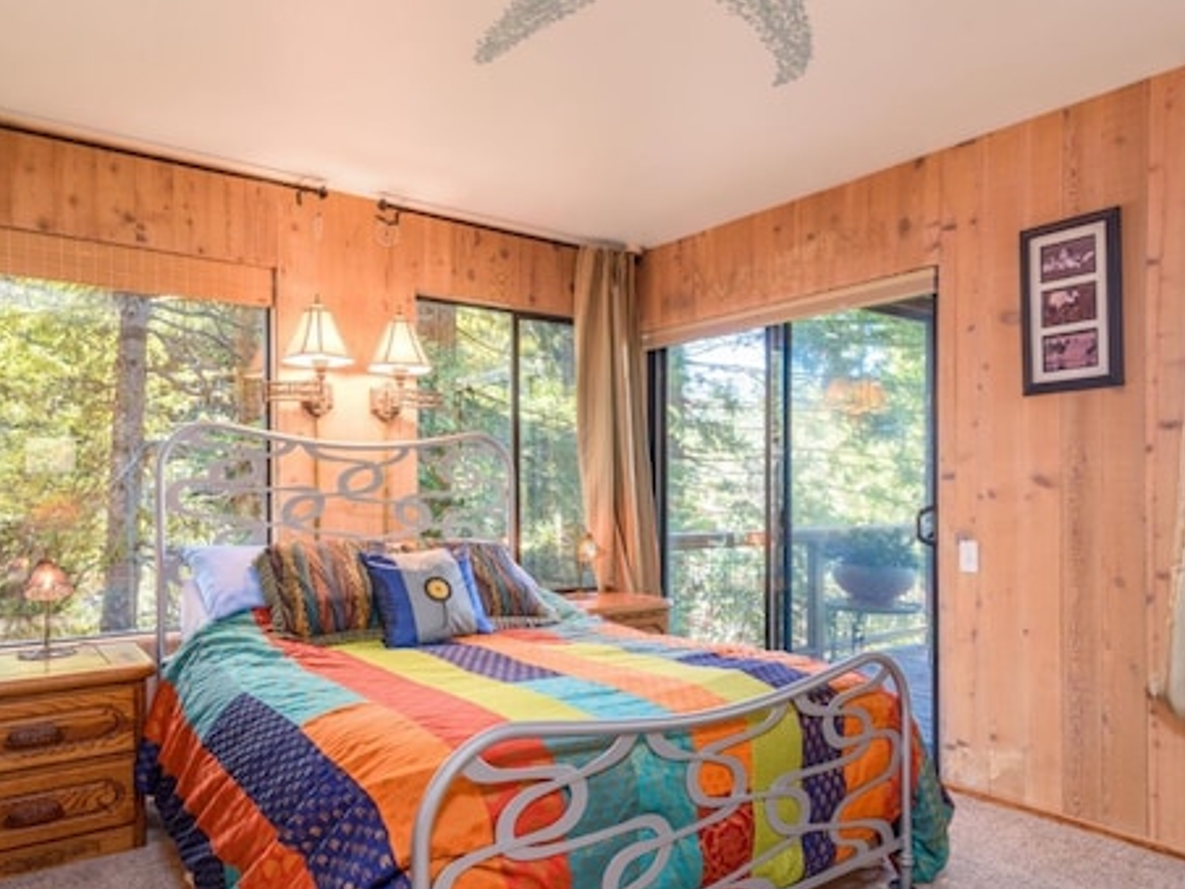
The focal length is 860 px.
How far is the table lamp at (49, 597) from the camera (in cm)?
279.1
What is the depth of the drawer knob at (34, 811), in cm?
259.8
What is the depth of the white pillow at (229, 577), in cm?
305.0
